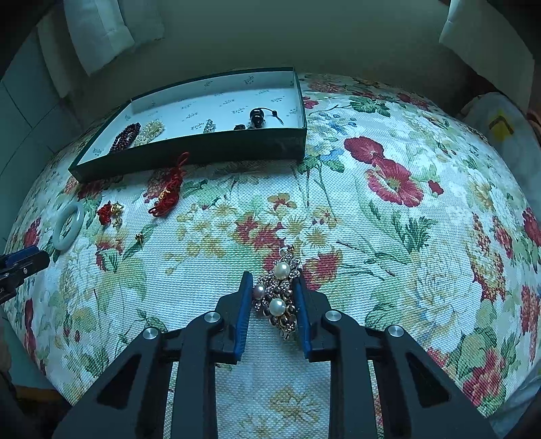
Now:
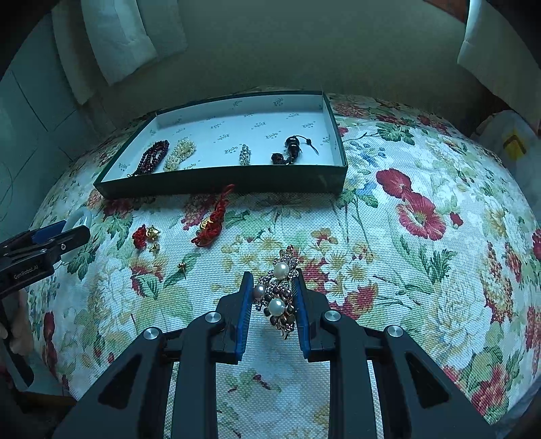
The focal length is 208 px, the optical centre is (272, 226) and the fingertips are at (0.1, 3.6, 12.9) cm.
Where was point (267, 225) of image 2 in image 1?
[223, 192]
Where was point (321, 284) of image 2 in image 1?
[275, 250]
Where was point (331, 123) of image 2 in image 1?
[298, 94]
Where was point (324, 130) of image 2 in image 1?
[292, 103]
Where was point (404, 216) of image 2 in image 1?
[374, 181]
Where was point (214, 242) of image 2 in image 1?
[171, 212]
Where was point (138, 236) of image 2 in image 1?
[103, 212]
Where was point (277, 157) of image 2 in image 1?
[239, 127]
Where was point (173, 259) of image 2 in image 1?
[133, 231]
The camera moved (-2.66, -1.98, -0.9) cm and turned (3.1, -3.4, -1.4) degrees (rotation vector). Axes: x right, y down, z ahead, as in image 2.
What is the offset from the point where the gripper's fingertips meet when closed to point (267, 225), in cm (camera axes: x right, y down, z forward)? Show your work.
Same point in image 1: (223, 192)
Lens distortion: small
With the camera's turn undone = (223, 192) rotated by (-3.1, 3.4, 1.4) degrees = (237, 203)
Disparity in x = 237 - 267 = -30 px
Pixels from centre = 237 - 272 = -35 px
Depth = (focal length × move right - pixels from centre × move ahead) / disparity = (208 × (-2.66) - (-35) × (-0.9)) / (-30) = (-553.28 - 31.5) / (-30) = -584.78 / (-30) = 19.5 cm
Right of the camera = (x - centre x) × depth / focal length = (267 - 272) × 19.5 / 208 = -0.5 cm
Down from the camera = (y - centre y) × depth / focal length = (225 - 226) × 19.5 / 208 = -0.1 cm
Offset = (right, down, depth) - fingertips = (-0.5, -0.1, 19.5) - (0.1, 3.6, 12.9) = (-0.6, -3.7, 6.6) cm
Is that point where the fingertips would close? no
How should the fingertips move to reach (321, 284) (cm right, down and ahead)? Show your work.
Same point in image 1: (275, 250)
Lens distortion: small
With the camera's turn undone = (275, 250) rotated by (-3.1, 3.4, 1.4) degrees = (287, 262)
Disparity in x = 287 - 321 = -34 px
Pixels from centre = 287 - 272 = 15 px
Depth = (focal length × move right - pixels from centre × move ahead) / disparity = (208 × (-2.66) - 15 × (-0.9)) / (-34) = (-553.28 - (-13.5)) / (-34) = -539.78 / (-34) = 15.9 cm
Right of the camera ≈ 3.9 cm
Down from the camera ≈ 4.7 cm
Offset = (right, down, depth) - fingertips = (3.9, 4.7, 15.9) - (0.1, 3.6, 12.9) = (3.8, 1.1, 3.0) cm
Is that point where the fingertips would close? no
